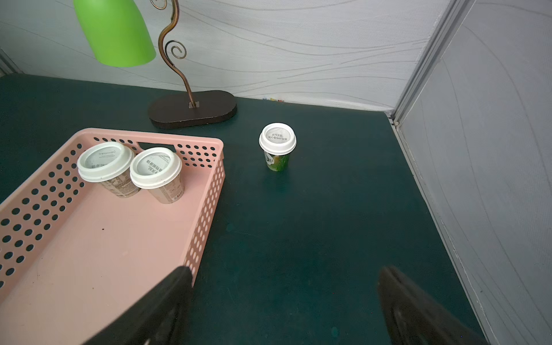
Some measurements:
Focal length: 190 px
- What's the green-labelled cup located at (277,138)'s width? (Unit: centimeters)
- Looks like 6.4 cm.
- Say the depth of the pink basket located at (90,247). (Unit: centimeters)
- Depth: 30.0 cm.
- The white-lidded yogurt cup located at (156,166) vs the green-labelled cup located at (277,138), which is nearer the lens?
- The white-lidded yogurt cup is closer.
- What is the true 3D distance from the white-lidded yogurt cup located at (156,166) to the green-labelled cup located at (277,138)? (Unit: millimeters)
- approx 212 mm
